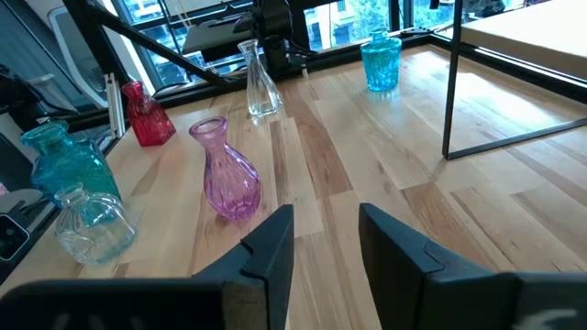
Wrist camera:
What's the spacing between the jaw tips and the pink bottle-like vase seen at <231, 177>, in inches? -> 8.3 in.
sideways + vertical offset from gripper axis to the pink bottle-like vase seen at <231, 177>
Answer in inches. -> Left: 3.2 in / down: 2.5 in.
